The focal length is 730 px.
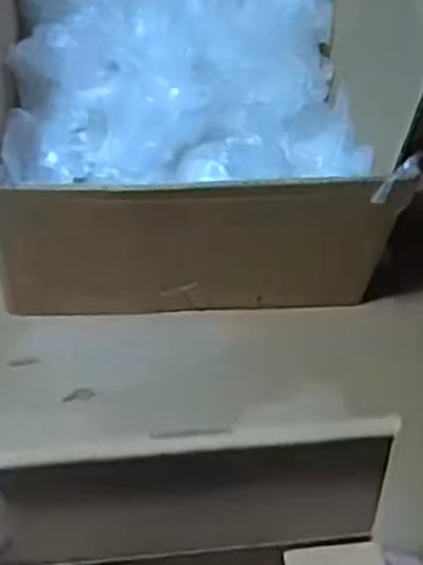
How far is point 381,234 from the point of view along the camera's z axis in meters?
0.59

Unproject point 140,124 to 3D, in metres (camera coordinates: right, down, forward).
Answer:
(-0.053, -0.115, 0.535)

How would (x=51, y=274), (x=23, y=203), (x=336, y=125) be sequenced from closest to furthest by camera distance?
(x=23, y=203)
(x=51, y=274)
(x=336, y=125)

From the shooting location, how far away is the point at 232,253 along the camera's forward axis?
2.080 feet

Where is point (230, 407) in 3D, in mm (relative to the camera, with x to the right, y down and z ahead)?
(13, 99, 580)

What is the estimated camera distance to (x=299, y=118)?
632 mm

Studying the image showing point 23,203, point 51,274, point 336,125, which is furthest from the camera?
point 336,125

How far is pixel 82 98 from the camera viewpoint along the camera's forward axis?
1.777ft

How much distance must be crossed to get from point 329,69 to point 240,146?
0.17 metres

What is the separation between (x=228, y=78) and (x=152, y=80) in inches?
3.40

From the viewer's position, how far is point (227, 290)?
2.075 ft

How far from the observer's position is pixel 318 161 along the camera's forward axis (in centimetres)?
59.4

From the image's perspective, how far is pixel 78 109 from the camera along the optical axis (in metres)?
0.54

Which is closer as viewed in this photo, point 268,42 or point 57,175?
point 57,175

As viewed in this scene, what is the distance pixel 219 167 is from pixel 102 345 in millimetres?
185

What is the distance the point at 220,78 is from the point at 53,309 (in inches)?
9.15

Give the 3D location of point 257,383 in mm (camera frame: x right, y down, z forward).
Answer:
(37, 84, 612)

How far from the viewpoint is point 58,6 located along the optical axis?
2.029 ft

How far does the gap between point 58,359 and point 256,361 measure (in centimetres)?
16.8

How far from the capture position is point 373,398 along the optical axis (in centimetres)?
60.4

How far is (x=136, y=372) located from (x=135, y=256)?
9.9 centimetres

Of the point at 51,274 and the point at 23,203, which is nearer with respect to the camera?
the point at 23,203
